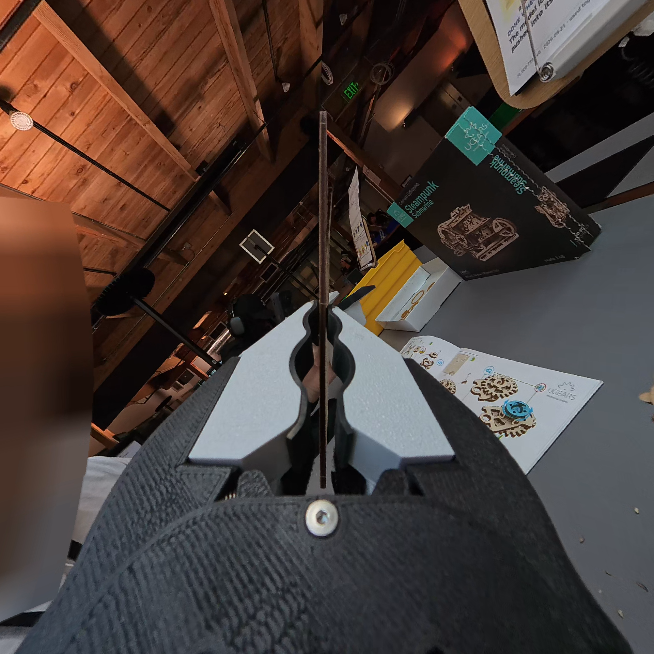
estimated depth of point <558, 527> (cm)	13.5
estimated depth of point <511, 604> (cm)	4.1
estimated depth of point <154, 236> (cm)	364.9
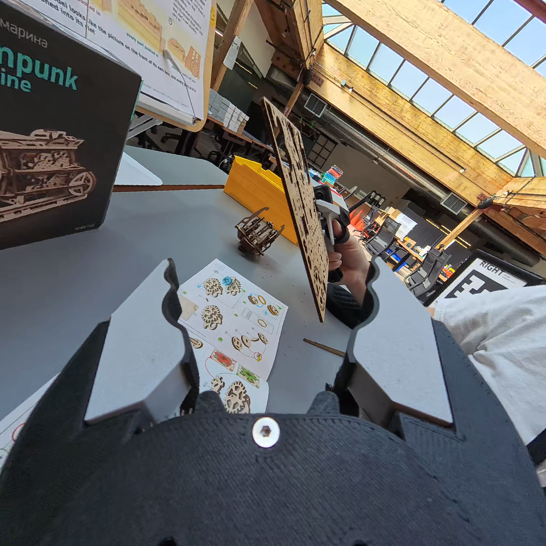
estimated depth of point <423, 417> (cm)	5.6
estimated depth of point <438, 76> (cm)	337.7
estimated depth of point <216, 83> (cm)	402.1
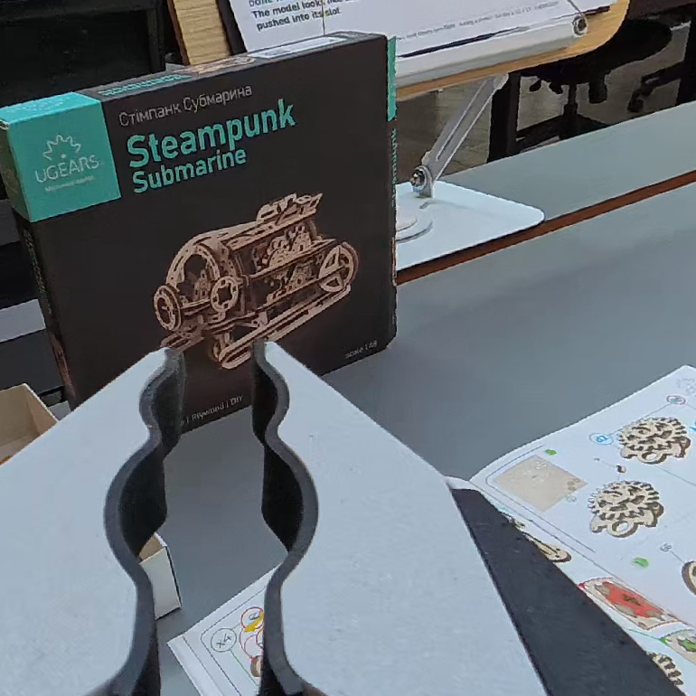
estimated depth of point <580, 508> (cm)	31.5
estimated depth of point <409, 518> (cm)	9.2
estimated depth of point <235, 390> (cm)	39.1
